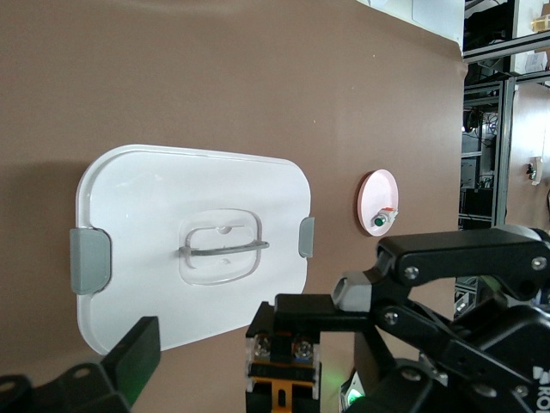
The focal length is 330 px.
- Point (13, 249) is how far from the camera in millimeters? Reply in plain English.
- From the viewpoint of this photo, point (13, 249) is 408 mm away.
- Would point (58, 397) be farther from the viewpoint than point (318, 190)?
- No
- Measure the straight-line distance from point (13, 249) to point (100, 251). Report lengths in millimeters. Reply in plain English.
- distance from point (13, 249) to point (100, 251) is roughly 170 mm
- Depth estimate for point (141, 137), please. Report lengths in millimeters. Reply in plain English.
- From the lens, point (141, 137) is about 496 mm away.
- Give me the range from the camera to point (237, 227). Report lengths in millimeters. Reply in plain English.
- From the look of it, point (237, 227) is 443 mm from the camera.
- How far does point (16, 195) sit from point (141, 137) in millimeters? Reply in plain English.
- distance from point (141, 137) to point (16, 195) is roughly 174 mm
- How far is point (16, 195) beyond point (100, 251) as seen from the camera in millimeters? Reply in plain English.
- The distance from the camera to point (16, 195) exceeds that to point (100, 251) by 77 mm.
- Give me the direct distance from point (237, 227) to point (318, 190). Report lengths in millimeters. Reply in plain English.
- Going straight from point (237, 227) to point (318, 190) covers 363 mm.
